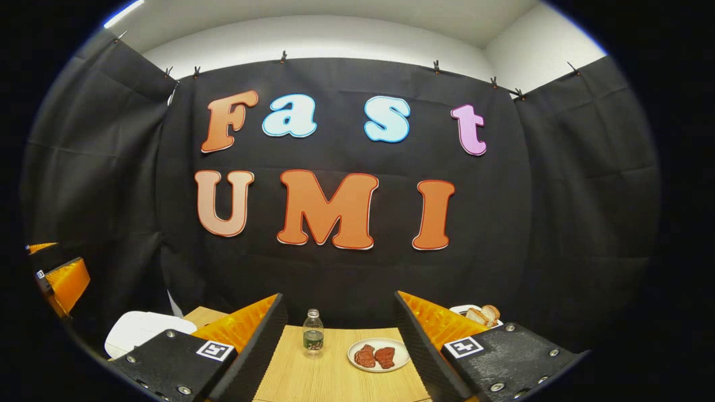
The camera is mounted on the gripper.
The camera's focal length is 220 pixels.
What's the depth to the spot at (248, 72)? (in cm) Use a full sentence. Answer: From where the picture was taken, the spot at (248, 72) is about 79.3 cm away.
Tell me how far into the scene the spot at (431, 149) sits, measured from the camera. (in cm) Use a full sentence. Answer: Relative to the camera, the spot at (431, 149) sits at a depth of 84.3 cm.
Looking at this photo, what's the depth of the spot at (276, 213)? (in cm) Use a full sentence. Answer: Measured from the camera, the spot at (276, 213) is 78.0 cm away.
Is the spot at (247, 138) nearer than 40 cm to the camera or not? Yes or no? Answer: no
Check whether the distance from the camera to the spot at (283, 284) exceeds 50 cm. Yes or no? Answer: yes
